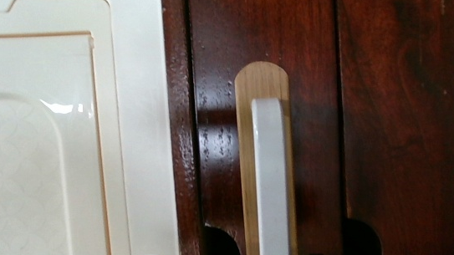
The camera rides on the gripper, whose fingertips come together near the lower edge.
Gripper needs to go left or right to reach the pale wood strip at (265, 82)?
right
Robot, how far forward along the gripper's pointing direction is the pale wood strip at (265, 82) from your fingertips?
about 2.1 centimeters
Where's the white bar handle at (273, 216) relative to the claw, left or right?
right
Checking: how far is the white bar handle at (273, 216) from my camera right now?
about 14.8 centimeters
